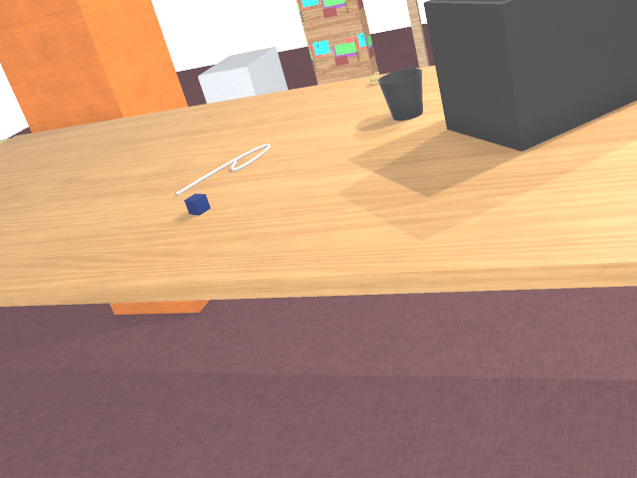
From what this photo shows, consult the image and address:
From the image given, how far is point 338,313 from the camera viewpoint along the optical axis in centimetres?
210.2

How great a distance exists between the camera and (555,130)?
1077 millimetres

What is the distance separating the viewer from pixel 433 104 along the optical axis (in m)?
1.384

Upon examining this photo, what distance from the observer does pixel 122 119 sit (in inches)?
78.97

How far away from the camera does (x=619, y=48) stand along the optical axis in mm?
1079

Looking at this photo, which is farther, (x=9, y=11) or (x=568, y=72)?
(x=9, y=11)

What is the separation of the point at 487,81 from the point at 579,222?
12.98 inches

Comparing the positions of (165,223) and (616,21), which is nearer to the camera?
(616,21)

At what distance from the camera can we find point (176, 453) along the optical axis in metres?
1.722

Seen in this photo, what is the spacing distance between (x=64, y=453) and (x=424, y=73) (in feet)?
4.353

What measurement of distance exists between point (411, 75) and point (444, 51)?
0.707 ft

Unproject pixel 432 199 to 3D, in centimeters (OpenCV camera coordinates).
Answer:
(16.1, -5.6, 99.2)

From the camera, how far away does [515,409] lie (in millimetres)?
1559

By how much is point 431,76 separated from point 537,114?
551 millimetres

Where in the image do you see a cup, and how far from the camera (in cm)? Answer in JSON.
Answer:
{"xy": [403, 93], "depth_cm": 130.4}

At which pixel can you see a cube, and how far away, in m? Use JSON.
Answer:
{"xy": [197, 204], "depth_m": 1.165}

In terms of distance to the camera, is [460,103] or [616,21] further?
[460,103]

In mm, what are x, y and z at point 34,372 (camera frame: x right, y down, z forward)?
(-911, 429, 2253)

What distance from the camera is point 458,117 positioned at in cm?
118.4
